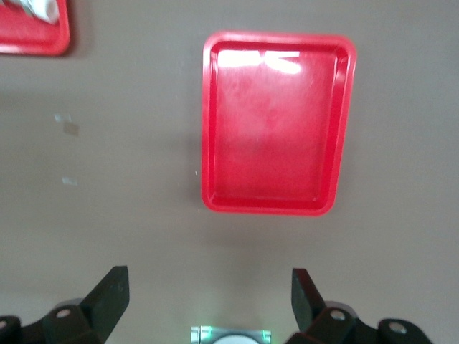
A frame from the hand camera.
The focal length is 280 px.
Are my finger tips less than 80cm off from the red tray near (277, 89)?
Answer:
yes
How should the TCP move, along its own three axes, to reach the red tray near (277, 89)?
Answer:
right: 10.1cm, up: 17.4cm, forward: 37.4cm
